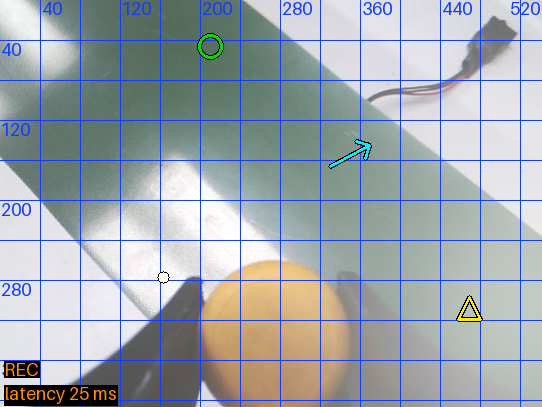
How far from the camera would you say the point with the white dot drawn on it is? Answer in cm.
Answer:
19.4
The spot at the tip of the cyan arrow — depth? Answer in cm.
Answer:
20.1
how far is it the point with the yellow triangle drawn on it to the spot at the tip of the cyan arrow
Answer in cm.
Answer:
8.4
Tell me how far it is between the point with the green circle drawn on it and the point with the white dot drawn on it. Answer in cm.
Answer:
12.2
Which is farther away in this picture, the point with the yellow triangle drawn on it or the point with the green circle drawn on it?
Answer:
point with the green circle drawn on it
